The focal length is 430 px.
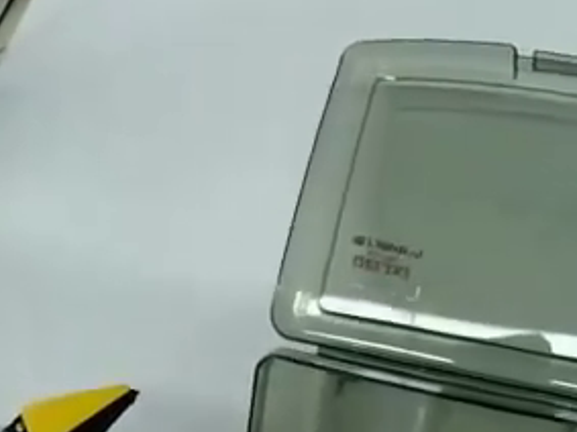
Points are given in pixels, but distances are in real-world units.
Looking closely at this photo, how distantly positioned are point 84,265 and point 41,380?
10.2 centimetres

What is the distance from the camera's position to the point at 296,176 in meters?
0.197

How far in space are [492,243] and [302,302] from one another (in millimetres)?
65

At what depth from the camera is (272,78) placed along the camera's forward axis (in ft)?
0.728

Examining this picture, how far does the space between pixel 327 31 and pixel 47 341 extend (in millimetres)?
274

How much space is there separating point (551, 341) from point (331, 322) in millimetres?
69

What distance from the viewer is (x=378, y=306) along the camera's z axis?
0.133m

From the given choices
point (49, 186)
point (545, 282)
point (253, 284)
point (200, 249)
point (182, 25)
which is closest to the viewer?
point (545, 282)

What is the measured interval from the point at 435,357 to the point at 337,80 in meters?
0.108

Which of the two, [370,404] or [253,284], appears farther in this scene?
[253,284]

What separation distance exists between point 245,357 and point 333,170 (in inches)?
3.67

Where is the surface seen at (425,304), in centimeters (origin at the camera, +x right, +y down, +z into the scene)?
(4.2, 2.7, 12.7)

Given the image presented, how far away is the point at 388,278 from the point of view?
0.445ft

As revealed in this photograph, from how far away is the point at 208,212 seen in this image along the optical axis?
8.60 inches

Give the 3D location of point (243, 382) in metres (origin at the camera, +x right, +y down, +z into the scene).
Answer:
(-0.022, 0.074, 0.186)

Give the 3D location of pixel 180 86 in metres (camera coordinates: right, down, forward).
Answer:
(-0.070, -0.083, 0.259)

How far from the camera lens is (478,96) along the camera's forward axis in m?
0.141

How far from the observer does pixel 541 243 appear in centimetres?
11.7

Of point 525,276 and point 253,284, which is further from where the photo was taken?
point 253,284

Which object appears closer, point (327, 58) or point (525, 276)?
point (525, 276)

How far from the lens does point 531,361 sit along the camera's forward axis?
0.338 ft

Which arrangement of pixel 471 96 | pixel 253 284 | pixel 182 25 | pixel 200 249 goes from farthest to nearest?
pixel 182 25, pixel 200 249, pixel 253 284, pixel 471 96

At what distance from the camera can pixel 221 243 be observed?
21.0cm
